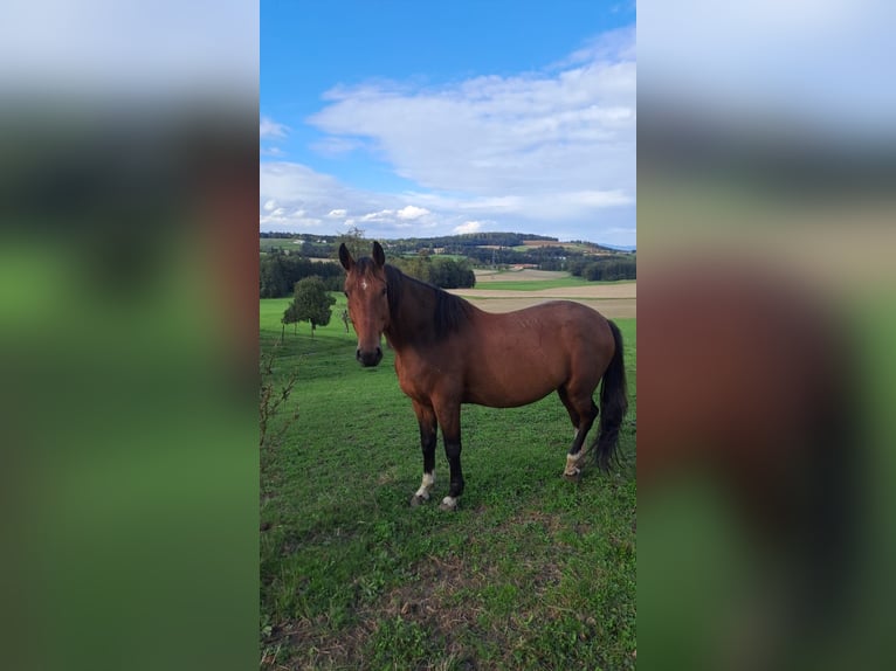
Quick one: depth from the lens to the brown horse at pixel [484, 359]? 10.3 ft, roughly.
